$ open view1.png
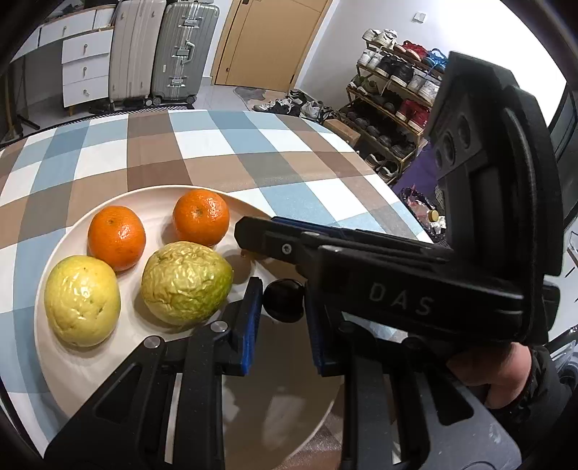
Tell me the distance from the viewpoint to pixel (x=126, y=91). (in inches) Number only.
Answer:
37.5
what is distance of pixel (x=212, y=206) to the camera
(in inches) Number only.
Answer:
5.6
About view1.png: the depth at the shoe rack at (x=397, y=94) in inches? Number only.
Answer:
47.4
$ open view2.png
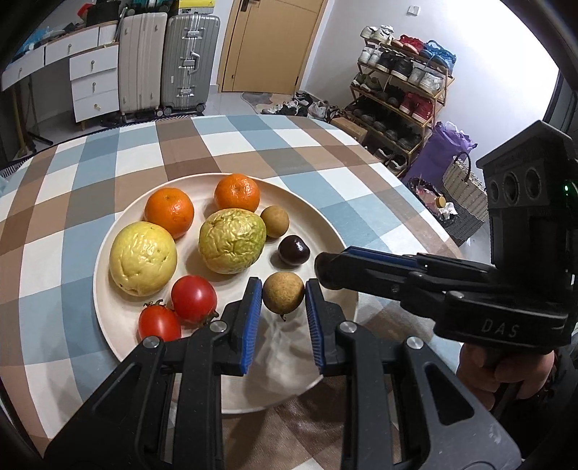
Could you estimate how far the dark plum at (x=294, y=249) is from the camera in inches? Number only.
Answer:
6.9
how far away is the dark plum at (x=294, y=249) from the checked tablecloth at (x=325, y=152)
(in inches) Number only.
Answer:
9.4
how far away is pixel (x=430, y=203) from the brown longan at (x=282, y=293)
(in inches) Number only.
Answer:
30.7
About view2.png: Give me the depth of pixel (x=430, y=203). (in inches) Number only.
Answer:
26.5
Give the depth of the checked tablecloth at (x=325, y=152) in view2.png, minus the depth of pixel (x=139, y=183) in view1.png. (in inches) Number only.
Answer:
7.0
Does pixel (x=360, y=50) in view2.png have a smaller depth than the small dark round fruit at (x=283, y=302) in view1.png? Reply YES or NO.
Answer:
NO
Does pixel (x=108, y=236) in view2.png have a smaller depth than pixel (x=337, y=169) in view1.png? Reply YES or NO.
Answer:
YES
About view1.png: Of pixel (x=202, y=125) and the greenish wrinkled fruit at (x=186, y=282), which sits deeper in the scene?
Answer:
pixel (x=202, y=125)
